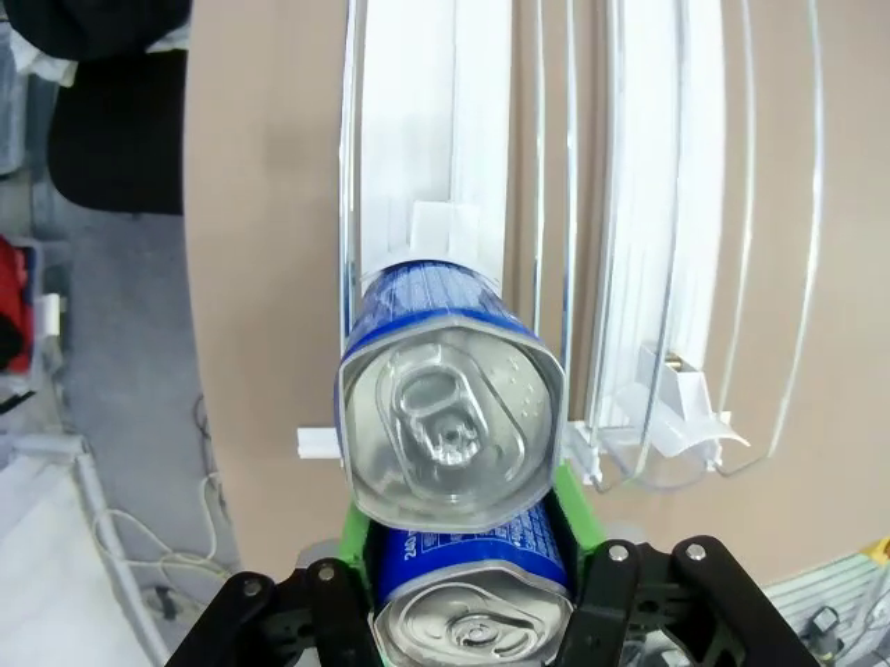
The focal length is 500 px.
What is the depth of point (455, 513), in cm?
10.4
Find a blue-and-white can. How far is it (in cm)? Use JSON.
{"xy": [449, 402], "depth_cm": 9.9}
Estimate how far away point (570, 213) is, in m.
0.227
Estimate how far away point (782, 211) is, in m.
0.241
